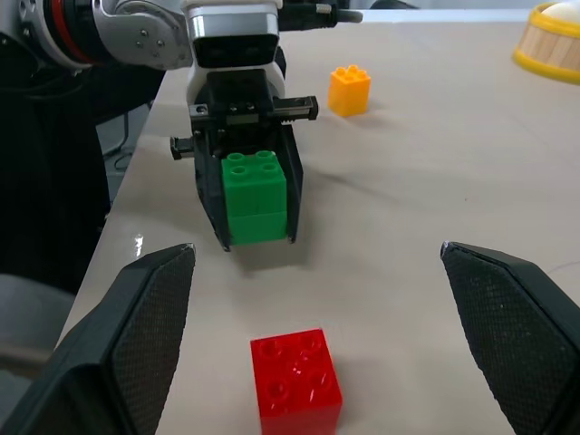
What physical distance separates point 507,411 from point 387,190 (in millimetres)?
218

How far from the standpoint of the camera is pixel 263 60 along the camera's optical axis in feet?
0.697

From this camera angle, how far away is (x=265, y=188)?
0.180 meters

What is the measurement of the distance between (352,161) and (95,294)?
8.55 inches

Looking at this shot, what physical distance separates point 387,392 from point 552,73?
0.528m

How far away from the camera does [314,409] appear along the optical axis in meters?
0.127

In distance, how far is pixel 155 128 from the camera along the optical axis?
1.161ft

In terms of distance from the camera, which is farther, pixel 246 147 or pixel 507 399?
pixel 246 147

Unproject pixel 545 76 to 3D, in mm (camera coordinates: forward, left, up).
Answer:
(488, -358, 195)

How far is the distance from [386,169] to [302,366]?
0.207 metres

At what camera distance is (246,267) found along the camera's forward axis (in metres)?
0.220

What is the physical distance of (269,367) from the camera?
0.447ft

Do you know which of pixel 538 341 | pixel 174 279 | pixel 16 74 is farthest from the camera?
pixel 16 74

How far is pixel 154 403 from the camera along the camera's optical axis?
68mm

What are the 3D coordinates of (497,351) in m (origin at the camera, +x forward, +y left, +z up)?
(0.076, -0.046, -0.029)

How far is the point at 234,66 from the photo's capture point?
0.706 feet

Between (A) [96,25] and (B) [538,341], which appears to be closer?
(B) [538,341]

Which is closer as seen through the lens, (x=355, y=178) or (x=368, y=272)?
(x=368, y=272)

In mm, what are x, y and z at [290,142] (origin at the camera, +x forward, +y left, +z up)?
(219, -3, 46)

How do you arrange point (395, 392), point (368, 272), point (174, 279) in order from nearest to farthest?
point (174, 279)
point (395, 392)
point (368, 272)

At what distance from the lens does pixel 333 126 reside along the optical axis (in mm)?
357

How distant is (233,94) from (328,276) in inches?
4.83

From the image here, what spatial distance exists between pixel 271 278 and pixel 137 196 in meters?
0.130
